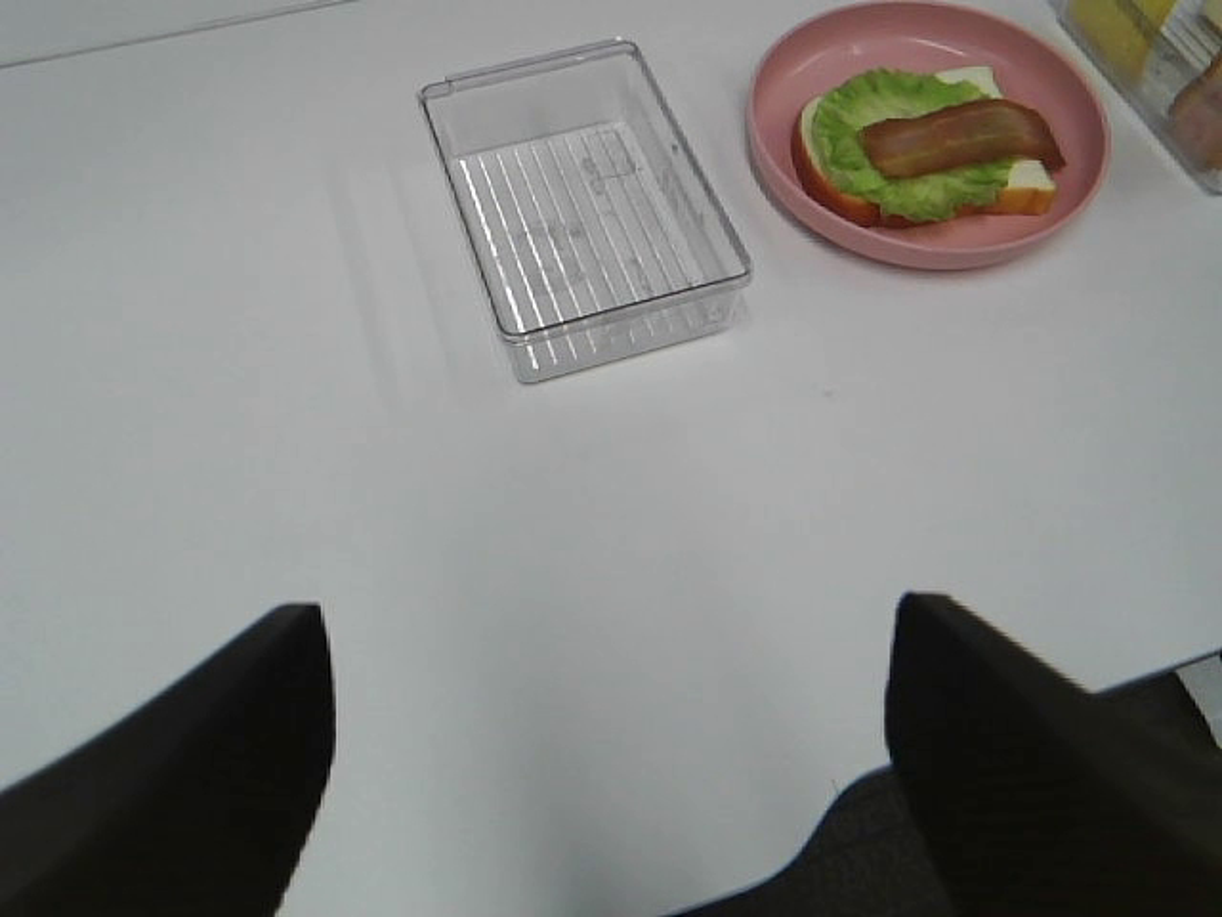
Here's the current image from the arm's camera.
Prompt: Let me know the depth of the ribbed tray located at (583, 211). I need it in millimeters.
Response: Roughly 556 mm.

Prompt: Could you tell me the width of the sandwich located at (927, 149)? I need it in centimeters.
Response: It measures about 15.0 cm.

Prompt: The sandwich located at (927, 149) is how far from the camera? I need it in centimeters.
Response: The depth is 53.6 cm.

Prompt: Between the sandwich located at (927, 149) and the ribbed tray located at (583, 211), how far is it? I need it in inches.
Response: approx 7.8 in

